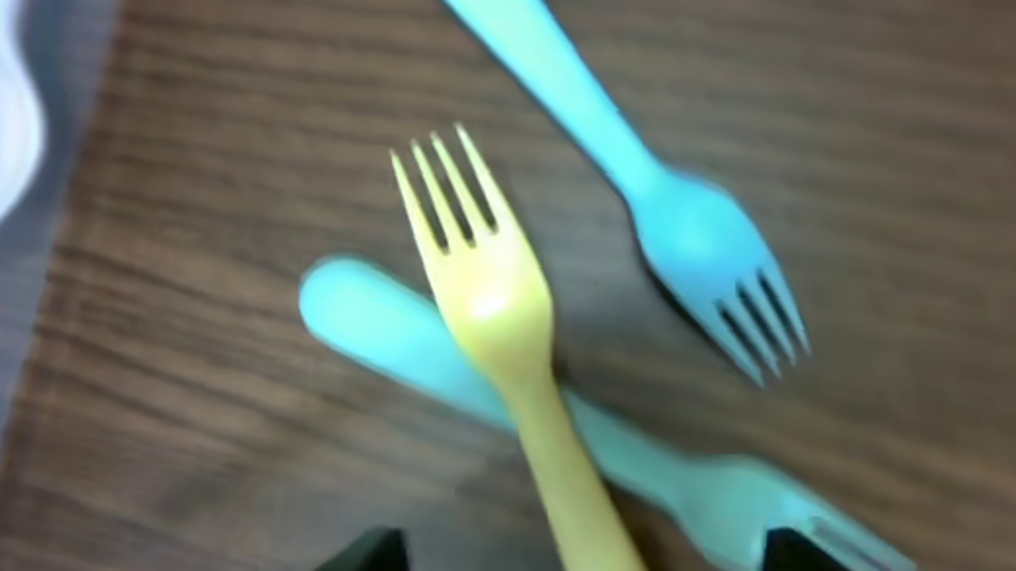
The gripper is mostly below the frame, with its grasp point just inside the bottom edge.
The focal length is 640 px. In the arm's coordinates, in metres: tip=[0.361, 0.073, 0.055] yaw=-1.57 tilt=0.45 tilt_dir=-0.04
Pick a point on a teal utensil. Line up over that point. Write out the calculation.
Teal utensil: pixel (728, 495)
Going straight down, the gripper lands at: (569, 492)
Error right in the image ≈ 0.038 m
Error up in the image ≈ -0.003 m
Image right, in the arm's axes = (cos(yaw), sin(yaw)) = (cos(-1.57), sin(-1.57)) = (0.001, -1.000)
Image up, in the arm's axes = (-sin(yaw), cos(yaw)) = (1.000, 0.001)
Move = error right × image right + error up × image up = 0.038 × (0.001, -1.000) + (-0.003) × (1.000, 0.001) = (-0.003, -0.038) m
New position = tip + move = (0.361, 0.073) + (-0.003, -0.038) = (0.358, 0.035) m
Length of the move = √((-0.003)² + (-0.038)²) = 0.038 m
Already lined up (within 0.02 m)? 0.038 ≥ 0.02, so no
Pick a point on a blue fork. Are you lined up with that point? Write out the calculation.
Blue fork: pixel (703, 242)
Going straight down, the gripper lands at: (569, 492)
Error right in the image ≈ 0.031 m
Error up in the image ≈ 0.058 m
Image right, in the arm's axes = (cos(yaw), sin(yaw)) = (cos(-1.57), sin(-1.57)) = (0.001, -1.000)
Image up, in the arm's axes = (-sin(yaw), cos(yaw)) = (1.000, 0.001)
Move = error right × image right + error up × image up = 0.031 × (0.001, -1.000) + 0.058 × (1.000, 0.001) = (0.058, -0.031) m
New position = tip + move = (0.361, 0.073) + (0.058, -0.031) = (0.419, 0.042) m
Length of the move = √(0.058² + (-0.031)²) = 0.066 m
Lined up (within 0.02 m)? 0.066 ≥ 0.02, so no
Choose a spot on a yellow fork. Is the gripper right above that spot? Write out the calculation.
Yellow fork: pixel (486, 277)
Going straight down, the gripper lands at: (569, 492)
Error right in the image ≈ -0.019 m
Error up in the image ≈ 0.049 m
Image right, in the arm's axes = (cos(yaw), sin(yaw)) = (cos(-1.57), sin(-1.57)) = (0.001, -1.000)
Image up, in the arm's axes = (-sin(yaw), cos(yaw)) = (1.000, 0.001)
Move = error right × image right + error up × image up = -0.019 × (0.001, -1.000) + 0.049 × (1.000, 0.001) = (0.049, 0.019) m
New position = tip + move = (0.361, 0.073) + (0.049, 0.019) = (0.410, 0.092) m
Length of the move = √(0.049² + 0.019²) = 0.053 m
Lined up (within 0.02 m)? 0.053 ≥ 0.02, so no
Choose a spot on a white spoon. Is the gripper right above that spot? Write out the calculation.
White spoon: pixel (0, 125)
Going straight down, the gripper lands at: (569, 492)
Error right in the image ≈ -0.146 m
Error up in the image ≈ 0.089 m
Image right, in the arm's axes = (cos(yaw), sin(yaw)) = (cos(-1.57), sin(-1.57)) = (0.001, -1.000)
Image up, in the arm's axes = (-sin(yaw), cos(yaw)) = (1.000, 0.001)
Move = error right × image right + error up × image up = -0.146 × (0.001, -1.000) + 0.089 × (1.000, 0.001) = (0.089, 0.146) m
New position = tip + move = (0.361, 0.073) + (0.089, 0.146) = (0.450, 0.219) m
Length of the move = √(0.089² + 0.146²) = 0.171 m
Lined up (within 0.02 m)? 0.171 ≥ 0.02, so no
